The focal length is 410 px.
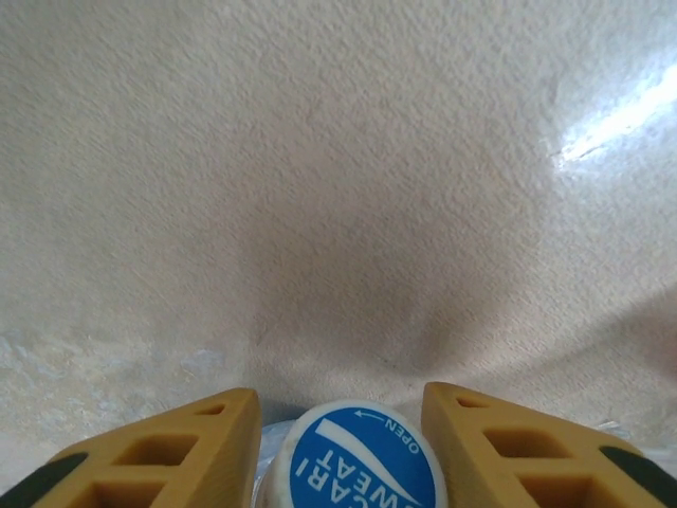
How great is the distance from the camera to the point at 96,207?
0.081 meters

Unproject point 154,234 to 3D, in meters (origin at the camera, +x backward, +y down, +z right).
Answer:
(-0.083, -0.003, -0.036)

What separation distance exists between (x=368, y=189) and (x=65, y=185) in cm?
5.8

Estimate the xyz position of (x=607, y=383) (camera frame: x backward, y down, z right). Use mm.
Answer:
(-93, 30, 62)

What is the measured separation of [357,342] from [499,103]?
0.060 metres

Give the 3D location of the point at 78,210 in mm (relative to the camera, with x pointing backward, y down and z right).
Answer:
(-82, -8, -51)

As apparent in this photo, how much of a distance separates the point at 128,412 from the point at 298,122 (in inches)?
4.89

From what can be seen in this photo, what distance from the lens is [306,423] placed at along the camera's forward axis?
7.0cm

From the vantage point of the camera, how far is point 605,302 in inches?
3.05

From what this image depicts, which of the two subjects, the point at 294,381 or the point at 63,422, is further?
the point at 63,422

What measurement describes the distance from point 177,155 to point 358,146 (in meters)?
0.031

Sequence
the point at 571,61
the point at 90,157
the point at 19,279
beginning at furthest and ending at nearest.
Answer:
the point at 19,279 > the point at 90,157 > the point at 571,61

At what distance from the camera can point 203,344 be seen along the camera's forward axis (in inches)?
4.17

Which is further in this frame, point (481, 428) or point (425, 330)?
point (425, 330)

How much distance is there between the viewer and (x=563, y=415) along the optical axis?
10.3 centimetres

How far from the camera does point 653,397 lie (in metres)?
0.094

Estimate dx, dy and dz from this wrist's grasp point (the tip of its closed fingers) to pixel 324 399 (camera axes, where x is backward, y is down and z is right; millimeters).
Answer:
(-21, 7, -4)

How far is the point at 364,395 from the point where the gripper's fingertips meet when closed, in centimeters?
1.9

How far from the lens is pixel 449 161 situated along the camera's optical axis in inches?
2.52

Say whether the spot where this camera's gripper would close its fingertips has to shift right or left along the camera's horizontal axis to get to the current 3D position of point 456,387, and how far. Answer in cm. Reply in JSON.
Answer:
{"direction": "right", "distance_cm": 2.5}

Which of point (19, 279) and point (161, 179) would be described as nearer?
point (161, 179)

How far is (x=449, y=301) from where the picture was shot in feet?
0.273

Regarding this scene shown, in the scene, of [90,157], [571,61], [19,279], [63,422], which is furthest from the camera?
[63,422]

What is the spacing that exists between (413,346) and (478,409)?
0.021 m

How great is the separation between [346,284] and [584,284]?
45mm

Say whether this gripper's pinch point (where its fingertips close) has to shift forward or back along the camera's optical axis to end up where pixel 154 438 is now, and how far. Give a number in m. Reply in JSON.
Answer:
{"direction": "back", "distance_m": 0.023}

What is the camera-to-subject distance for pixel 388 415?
0.074 metres
